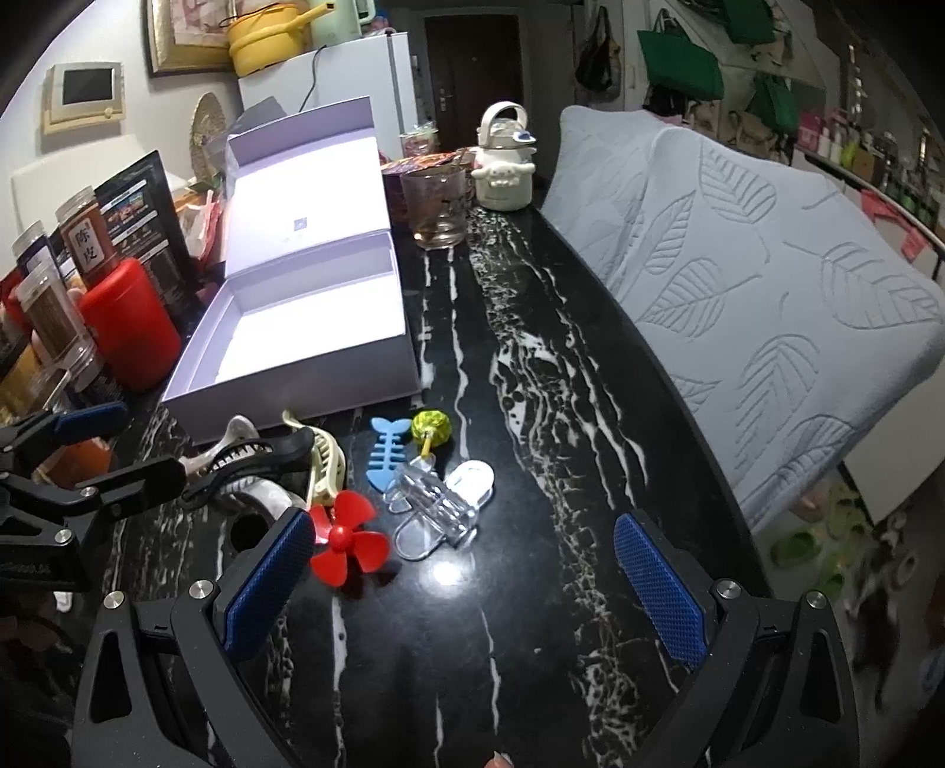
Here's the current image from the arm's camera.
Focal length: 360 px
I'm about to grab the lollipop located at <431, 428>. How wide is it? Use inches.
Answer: ~1.0in
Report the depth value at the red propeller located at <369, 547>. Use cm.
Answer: ~18.1cm
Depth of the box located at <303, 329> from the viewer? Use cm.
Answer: ~36.1cm
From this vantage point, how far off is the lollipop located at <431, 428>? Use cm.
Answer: ~23.1cm
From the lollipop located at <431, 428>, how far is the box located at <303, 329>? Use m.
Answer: ~0.223m
